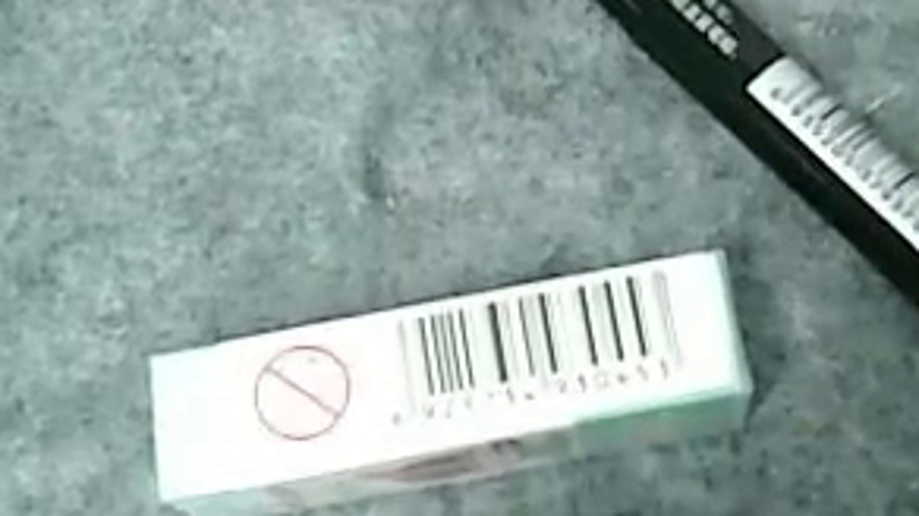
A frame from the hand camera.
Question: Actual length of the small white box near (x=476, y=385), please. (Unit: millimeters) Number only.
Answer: 59

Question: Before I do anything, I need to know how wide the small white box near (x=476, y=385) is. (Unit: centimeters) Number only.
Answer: 1.9

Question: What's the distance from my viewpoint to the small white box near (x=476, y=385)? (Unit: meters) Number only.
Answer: 0.140

